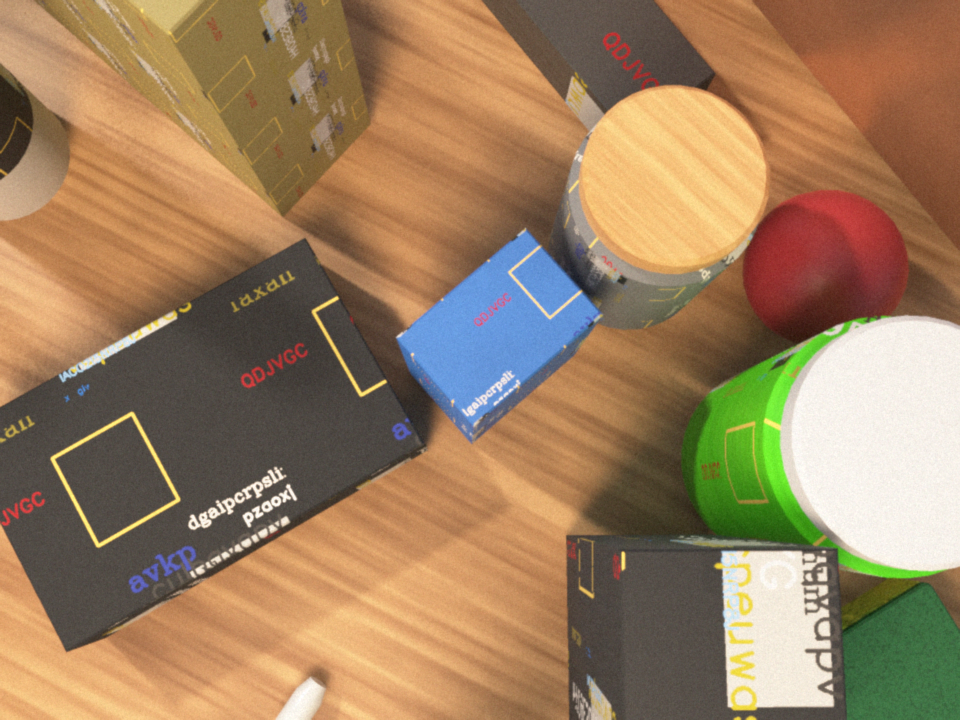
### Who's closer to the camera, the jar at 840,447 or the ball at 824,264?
The jar.

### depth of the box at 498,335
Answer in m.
0.354 m.

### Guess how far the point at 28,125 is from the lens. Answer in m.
0.419 m.

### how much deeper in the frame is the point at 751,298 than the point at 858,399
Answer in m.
0.123 m.

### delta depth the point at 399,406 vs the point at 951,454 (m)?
0.103 m.

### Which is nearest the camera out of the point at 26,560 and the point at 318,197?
The point at 26,560.

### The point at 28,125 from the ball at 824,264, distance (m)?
0.331 m.

